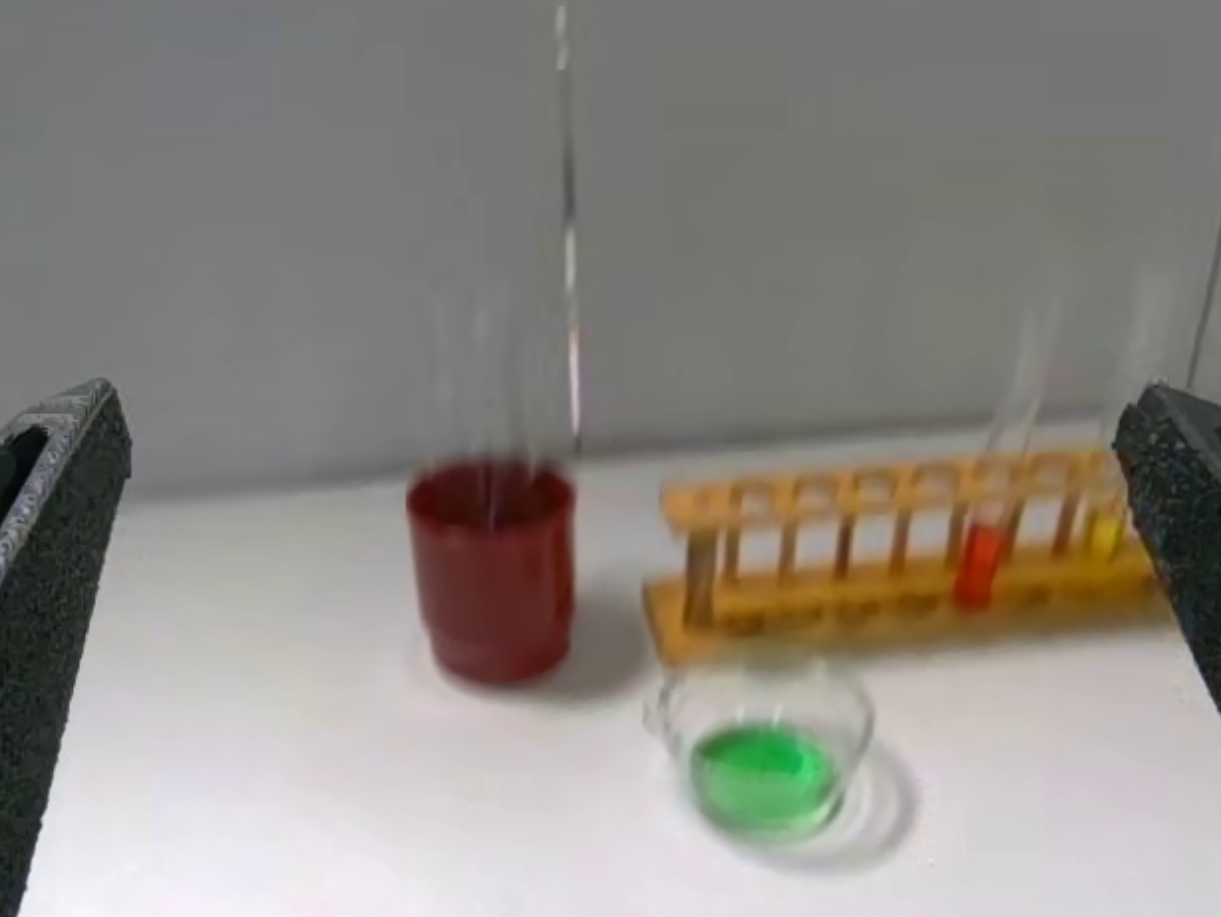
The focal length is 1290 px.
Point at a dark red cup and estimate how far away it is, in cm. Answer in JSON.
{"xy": [494, 510], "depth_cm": 62.9}
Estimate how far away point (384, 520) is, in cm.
74.8
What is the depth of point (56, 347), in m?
0.762
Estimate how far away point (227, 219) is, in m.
0.731
